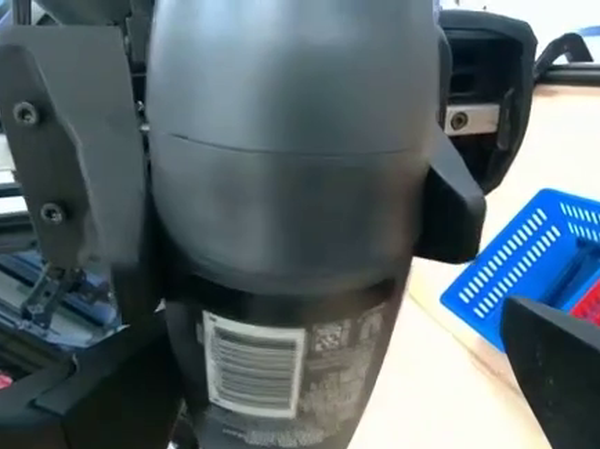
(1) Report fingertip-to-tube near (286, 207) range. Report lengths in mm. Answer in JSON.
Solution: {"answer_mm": 58}
